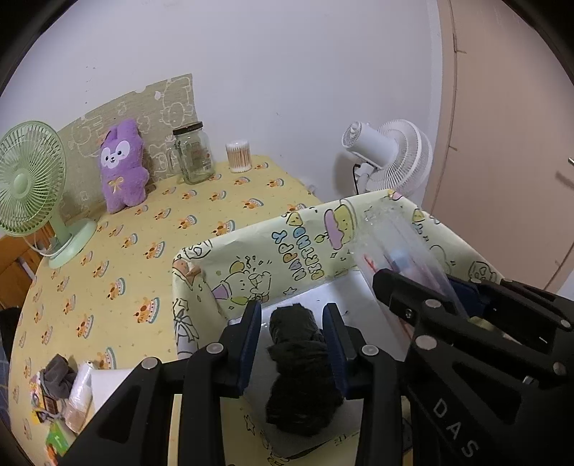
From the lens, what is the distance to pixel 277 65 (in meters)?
0.458

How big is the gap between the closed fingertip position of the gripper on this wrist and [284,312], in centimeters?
4.2

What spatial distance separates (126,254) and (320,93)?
67.6 centimetres

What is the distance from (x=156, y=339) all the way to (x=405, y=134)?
0.755 m

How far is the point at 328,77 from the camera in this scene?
20.85 inches

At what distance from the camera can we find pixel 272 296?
188 millimetres

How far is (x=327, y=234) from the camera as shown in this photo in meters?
0.178

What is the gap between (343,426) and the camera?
122mm

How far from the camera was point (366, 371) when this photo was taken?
67 millimetres

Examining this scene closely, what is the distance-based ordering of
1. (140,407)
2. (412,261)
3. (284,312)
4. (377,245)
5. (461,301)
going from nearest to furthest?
1. (140,407)
2. (461,301)
3. (412,261)
4. (377,245)
5. (284,312)

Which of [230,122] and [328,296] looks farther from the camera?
[230,122]

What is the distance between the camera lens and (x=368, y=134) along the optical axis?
0.525 meters

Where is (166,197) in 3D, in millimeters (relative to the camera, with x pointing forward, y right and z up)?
(439, -280, 123)

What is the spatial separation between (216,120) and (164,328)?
0.538 m

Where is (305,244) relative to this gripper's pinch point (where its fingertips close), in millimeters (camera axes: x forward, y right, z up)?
(43, 13, 40)

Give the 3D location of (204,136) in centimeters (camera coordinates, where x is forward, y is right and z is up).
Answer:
(43.0, -19.4, 26.2)

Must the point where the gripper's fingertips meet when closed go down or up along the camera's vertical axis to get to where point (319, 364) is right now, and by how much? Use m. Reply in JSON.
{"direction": "down", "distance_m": 0.039}

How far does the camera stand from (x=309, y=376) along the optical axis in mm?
125

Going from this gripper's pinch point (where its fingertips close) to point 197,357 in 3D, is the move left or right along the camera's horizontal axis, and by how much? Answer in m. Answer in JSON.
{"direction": "left", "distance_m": 0.033}

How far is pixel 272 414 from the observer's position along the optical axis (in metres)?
0.113

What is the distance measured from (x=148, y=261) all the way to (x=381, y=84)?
89.3 cm

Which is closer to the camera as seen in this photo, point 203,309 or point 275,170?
point 203,309

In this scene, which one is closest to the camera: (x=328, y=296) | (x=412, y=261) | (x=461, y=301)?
(x=461, y=301)

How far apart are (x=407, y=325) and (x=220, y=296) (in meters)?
0.135

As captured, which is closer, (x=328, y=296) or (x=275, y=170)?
(x=328, y=296)

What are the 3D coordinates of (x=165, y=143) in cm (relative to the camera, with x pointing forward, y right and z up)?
(47.9, -33.4, 29.1)

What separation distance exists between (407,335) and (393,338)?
2.81 inches
